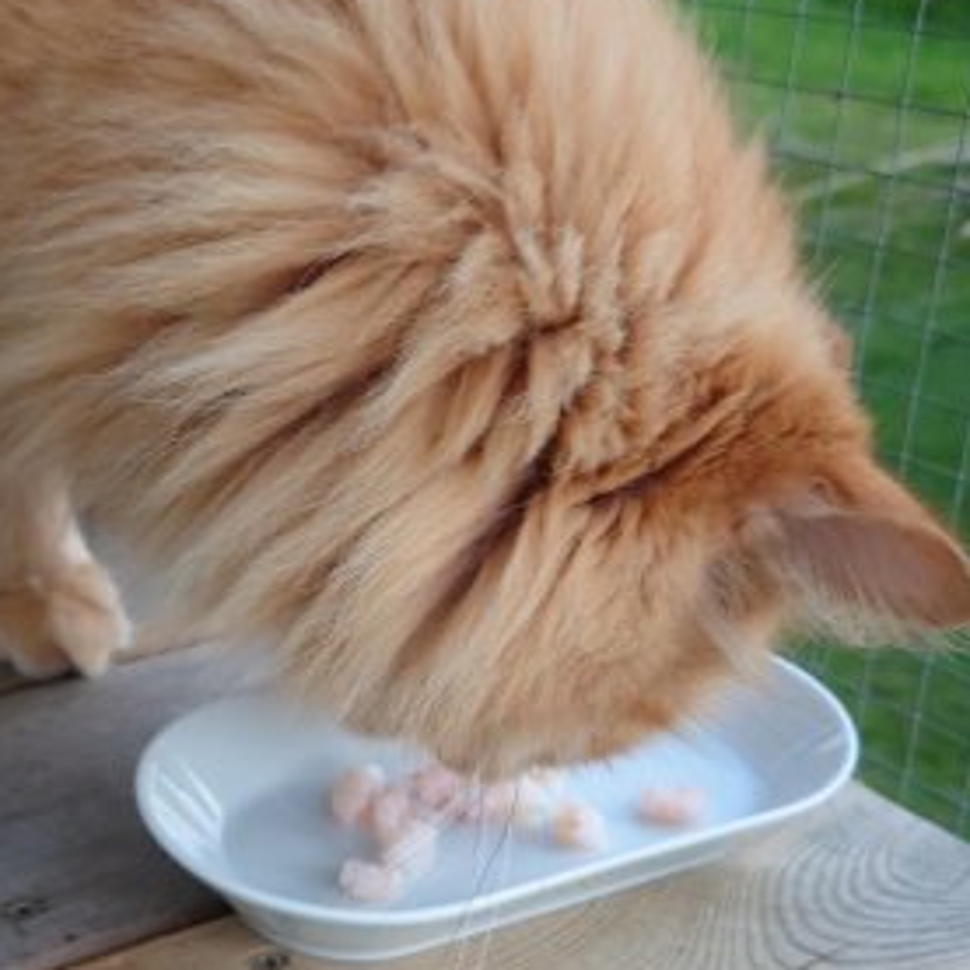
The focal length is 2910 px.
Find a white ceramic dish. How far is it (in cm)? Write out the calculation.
Location: (481, 877)
Endpoints: (159, 842), (852, 772)
Span in pixels = sqrt((852 - 159)^2 + (842 - 772)^2) = 697 px
Real span: about 21.0 cm
Distance from the camera = focal length * real span / span in pixels = 2910 * 21.0 / 697 = 87.7 cm
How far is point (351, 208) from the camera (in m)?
0.788
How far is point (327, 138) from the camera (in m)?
0.800
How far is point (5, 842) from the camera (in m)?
0.864
